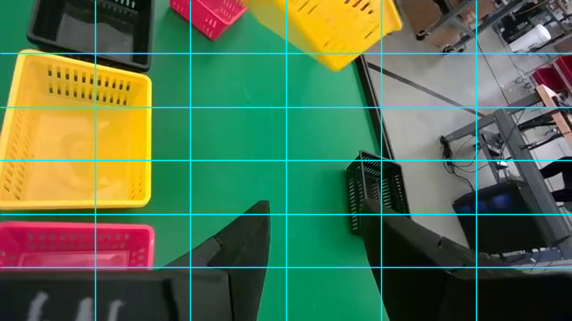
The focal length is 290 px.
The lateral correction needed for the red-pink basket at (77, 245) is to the left.
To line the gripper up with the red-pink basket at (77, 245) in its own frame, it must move 113 mm down.
